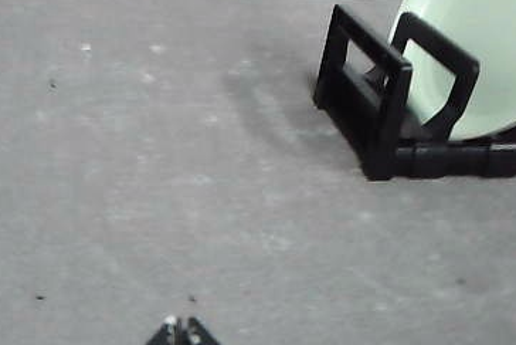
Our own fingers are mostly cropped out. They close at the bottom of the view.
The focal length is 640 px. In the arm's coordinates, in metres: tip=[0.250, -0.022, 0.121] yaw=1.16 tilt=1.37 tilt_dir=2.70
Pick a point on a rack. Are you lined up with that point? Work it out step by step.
Rack: at (384, 104)
Going straight down, the gripper lands: below the picture
Gap right in the picture ≈ 0.135 m
Gap up in the picture ≈ 0.281 m
Picture right, in the arm's axes = (cos(yaw), sin(yaw)) = (cos(1.16), sin(1.16)) = (0.399, 0.917)
Picture up, in the arm's axes = (-sin(yaw), cos(yaw)) = (-0.917, 0.399)
Move = gap right * picture right + gap up * picture up = 0.135 * (0.399, 0.917) + 0.281 * (-0.917, 0.399) = (-0.204, 0.236) m
Target = tip + move = (0.250, -0.022) + (-0.204, 0.236) = (0.046, 0.214) m
Distance to move = sqrt((-0.204)^2 + 0.236^2) = 0.312 m
Lined up (within 0.02 m)? 0.312 >= 0.02, so no
